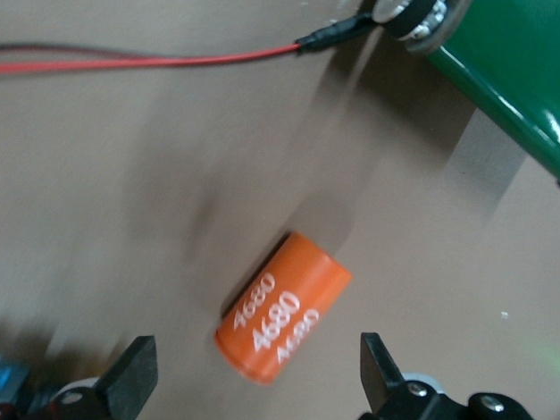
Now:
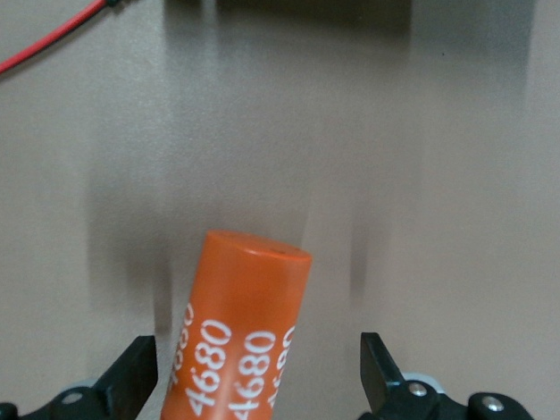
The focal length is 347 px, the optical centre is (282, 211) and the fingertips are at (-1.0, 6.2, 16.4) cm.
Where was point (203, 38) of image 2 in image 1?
[340, 99]
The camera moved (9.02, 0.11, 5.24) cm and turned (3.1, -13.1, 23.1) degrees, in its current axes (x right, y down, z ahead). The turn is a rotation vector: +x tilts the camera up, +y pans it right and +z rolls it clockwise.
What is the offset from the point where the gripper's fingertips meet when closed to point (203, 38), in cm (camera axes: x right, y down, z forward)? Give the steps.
Same point in image 1: (340, 99)
Lens distortion: small
Corrected for the turn = (340, 99) rotated by (-3.1, 13.1, -23.1) degrees = (374, 84)
Disparity in x = 374 - 203 = 171 px
Pixels from centre = 374 - 282 = 92 px
Depth = (focal length * move right - pixels from centre * move ahead) / disparity = (347 * 9.02 - 92 * 5.24) / 171 = (3129.94 - 482.08) / 171 = 2647.86 / 171 = 15.5 cm
Right of the camera = (x - centre x) * depth / focal length = (203 - 282) * 15.5 / 347 = -3.5 cm
Down from the camera = (y - centre y) * depth / focal length = (38 - 211) * 15.5 / 347 = -7.7 cm
From the fingertips = (right, down, depth) - fingertips = (-3.5, -7.7, 15.5) - (-1.0, 6.2, 16.4) = (-2.5, -13.9, -0.9) cm
Between the fingers? no
